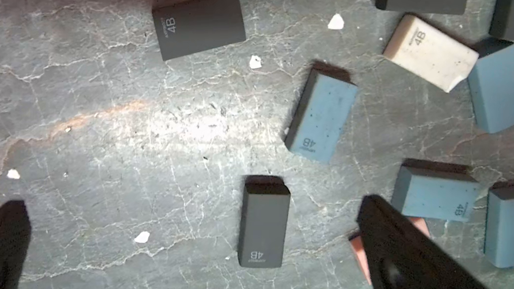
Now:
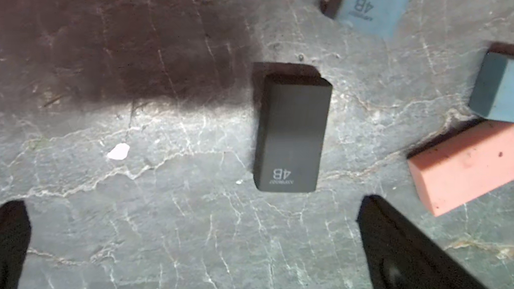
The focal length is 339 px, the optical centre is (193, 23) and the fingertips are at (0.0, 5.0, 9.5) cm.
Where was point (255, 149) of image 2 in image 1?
[238, 235]
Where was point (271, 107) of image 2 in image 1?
[248, 208]
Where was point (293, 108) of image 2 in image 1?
[263, 208]
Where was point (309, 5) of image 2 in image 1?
[274, 137]
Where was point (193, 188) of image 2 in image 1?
[194, 263]
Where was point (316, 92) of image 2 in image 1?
[279, 198]
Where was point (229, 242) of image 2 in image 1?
out of view
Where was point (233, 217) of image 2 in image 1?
[223, 284]
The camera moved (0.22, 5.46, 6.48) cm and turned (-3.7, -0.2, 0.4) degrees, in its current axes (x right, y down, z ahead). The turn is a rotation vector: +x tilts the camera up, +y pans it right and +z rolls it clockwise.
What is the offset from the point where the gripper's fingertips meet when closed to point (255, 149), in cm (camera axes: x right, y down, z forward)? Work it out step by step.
Same point in image 1: (238, 235)
Lens distortion: small, but non-square pixels can throw off triangulation
Depth by eye ≈ 14.4 cm
Right of the camera ≈ 2.6 cm
Down from the camera ≈ 5.0 cm
Offset = (right, down, depth) − fingertips = (2.6, 5.0, 14.4) − (0.0, 5.0, 9.5) = (2.6, 0.0, 4.9) cm
Between the fingers? no
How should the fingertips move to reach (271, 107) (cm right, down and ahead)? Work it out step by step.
Same point in image 1: (248, 208)
Lens distortion: small, but non-square pixels can throw off triangulation
Depth by eye ≈ 12.9 cm
Right of the camera ≈ 3.0 cm
Down from the camera ≈ 3.0 cm
Offset = (right, down, depth) − fingertips = (3.0, 3.0, 12.9) − (0.0, 5.0, 9.5) = (3.0, -2.0, 3.4) cm
Between the fingers? no
